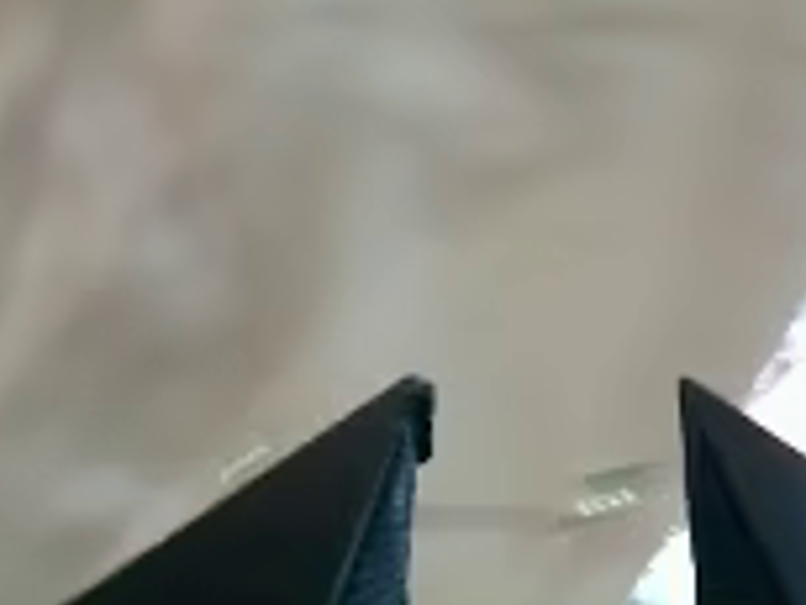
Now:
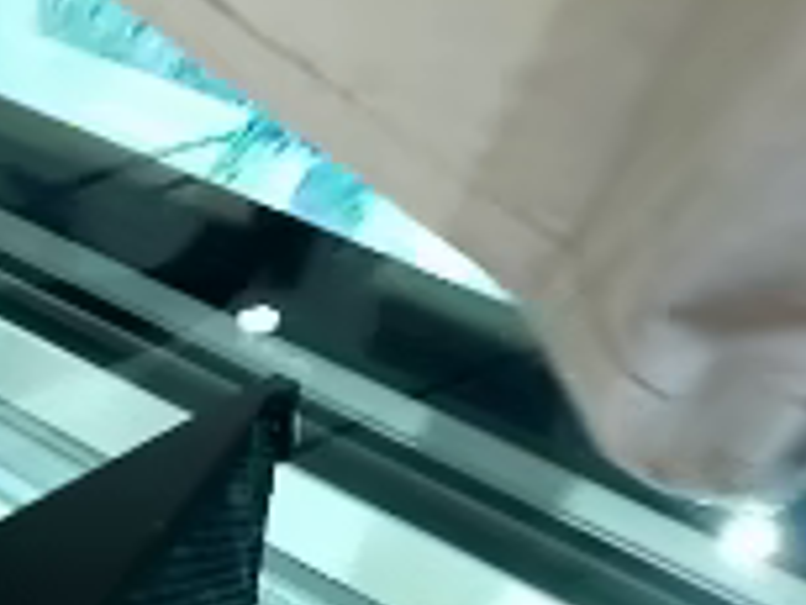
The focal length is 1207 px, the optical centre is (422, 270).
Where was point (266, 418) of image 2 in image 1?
on the gripper
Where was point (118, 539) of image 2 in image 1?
on the gripper
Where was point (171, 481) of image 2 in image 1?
on the gripper
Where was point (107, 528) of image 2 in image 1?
on the gripper
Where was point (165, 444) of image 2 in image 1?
on the gripper
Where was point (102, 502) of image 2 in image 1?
on the gripper
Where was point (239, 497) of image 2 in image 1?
on the gripper
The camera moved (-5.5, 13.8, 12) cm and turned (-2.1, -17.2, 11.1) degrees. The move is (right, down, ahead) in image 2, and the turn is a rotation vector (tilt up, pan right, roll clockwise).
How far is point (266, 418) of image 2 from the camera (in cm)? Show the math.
In image 1: it moves with the camera, so can't triangulate
Depth by eye ≈ 15.4 cm
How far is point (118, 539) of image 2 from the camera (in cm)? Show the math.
In image 1: it moves with the camera, so can't triangulate
Depth by eye ≈ 11.8 cm
